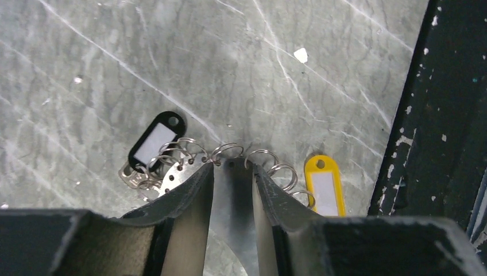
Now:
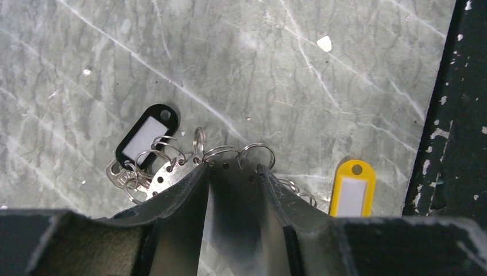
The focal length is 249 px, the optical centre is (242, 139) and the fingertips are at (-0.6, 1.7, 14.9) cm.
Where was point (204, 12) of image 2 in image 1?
[188, 23]
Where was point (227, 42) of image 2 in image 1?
[209, 53]
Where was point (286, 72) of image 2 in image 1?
[264, 82]
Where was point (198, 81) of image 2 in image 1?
[183, 90]
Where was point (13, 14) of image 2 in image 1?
[5, 22]
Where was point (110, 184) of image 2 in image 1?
[103, 185]
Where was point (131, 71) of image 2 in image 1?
[120, 79]
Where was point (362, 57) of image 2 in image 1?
[336, 69]
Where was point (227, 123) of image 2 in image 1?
[210, 129]
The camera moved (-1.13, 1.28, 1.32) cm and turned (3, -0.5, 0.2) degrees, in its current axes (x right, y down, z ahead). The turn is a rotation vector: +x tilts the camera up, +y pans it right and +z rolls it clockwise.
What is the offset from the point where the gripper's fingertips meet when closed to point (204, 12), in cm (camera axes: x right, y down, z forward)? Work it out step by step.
Match in image 1: (188, 23)
Lens distortion: small
With the camera's turn undone = (188, 23) rotated by (-3, 0.5, -0.2) degrees = (191, 39)
Disparity in y = 39 - 12 = 27 px
Pixels from centre = 39 - 139 = -100 px
Depth = (focal length * move down - pixels from centre * move ahead) / disparity = (249 * 1.28 - (-100) * 1.32) / 27 = (318.72 - (-132)) / 27 = 450.72 / 27 = 16.7 cm
Right of the camera = (x - centre x) * depth / focal length = (204 - 242) * 16.7 / 249 = -2.5 cm
Down from the camera = (y - centre y) * depth / focal length = (12 - 139) * 16.7 / 249 = -8.5 cm
Offset = (right, down, depth) - fingertips = (-2.5, -8.5, 16.7) - (-0.6, 1.7, 14.9) = (-1.9, -10.2, 1.8) cm
Between the fingers? no
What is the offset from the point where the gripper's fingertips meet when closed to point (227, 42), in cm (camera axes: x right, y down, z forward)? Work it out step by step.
Match in image 1: (209, 53)
Lens distortion: small
With the camera's turn undone = (209, 53) rotated by (-3, 0.5, -0.2) degrees = (211, 68)
Disparity in y = 68 - 42 = 26 px
Pixels from centre = 68 - 139 = -71 px
Depth = (focal length * move down - pixels from centre * move ahead) / disparity = (249 * 1.28 - (-71) * 1.32) / 26 = (318.72 - (-93.72)) / 26 = 412.44 / 26 = 15.9 cm
Right of the camera = (x - centre x) * depth / focal length = (227 - 242) * 15.9 / 249 = -1.0 cm
Down from the camera = (y - centre y) * depth / focal length = (42 - 139) * 15.9 / 249 = -6.2 cm
Offset = (right, down, depth) - fingertips = (-1.0, -6.2, 15.9) - (-0.6, 1.7, 14.9) = (-0.4, -7.9, 1.0) cm
Between the fingers? no
